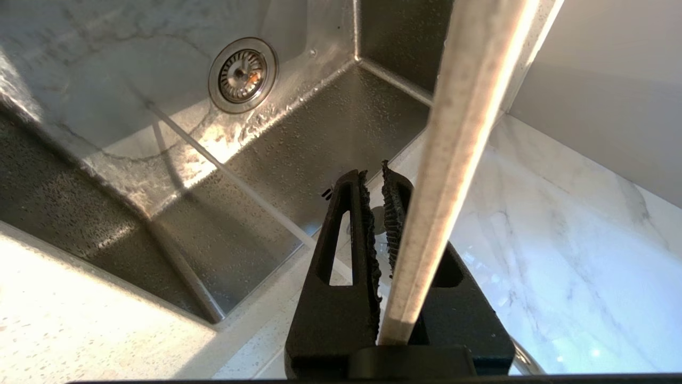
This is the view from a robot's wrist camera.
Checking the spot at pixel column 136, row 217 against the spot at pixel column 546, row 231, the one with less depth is the spot at pixel column 136, row 217.
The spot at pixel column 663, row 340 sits fifty centimetres from the camera.
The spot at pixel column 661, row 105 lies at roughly fifty-three centimetres from the camera.
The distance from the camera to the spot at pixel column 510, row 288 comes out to fifty-five centimetres.
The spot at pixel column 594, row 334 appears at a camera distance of fifty-one centimetres.
